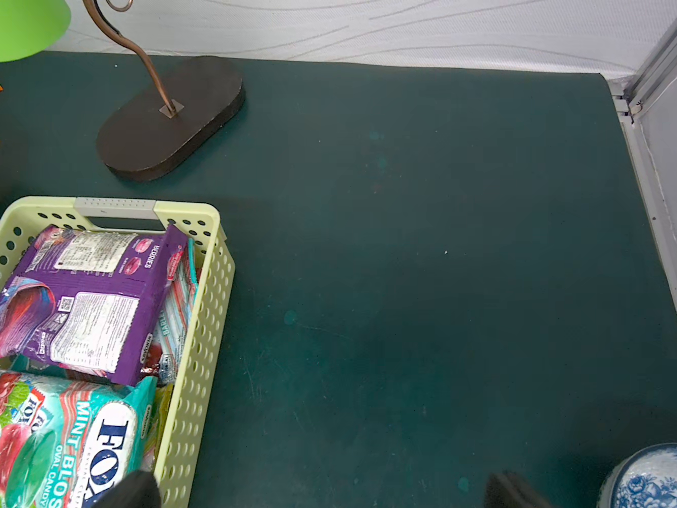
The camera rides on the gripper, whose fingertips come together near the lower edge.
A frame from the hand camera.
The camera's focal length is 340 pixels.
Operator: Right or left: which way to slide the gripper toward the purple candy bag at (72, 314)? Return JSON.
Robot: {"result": "left"}
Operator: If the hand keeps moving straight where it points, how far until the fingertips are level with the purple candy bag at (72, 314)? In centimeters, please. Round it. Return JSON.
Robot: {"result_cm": 19}
